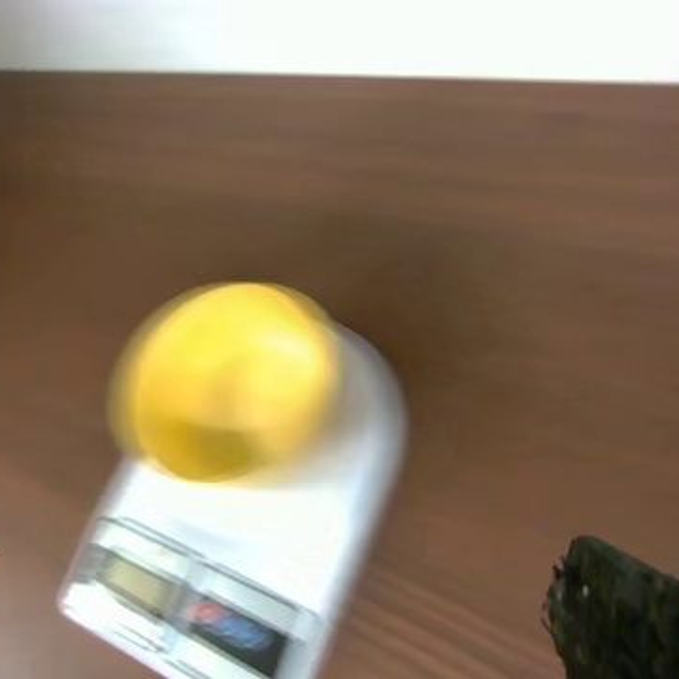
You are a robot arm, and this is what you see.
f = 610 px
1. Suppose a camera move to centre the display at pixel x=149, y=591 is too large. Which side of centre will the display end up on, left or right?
Right
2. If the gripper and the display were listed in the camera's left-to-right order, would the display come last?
No
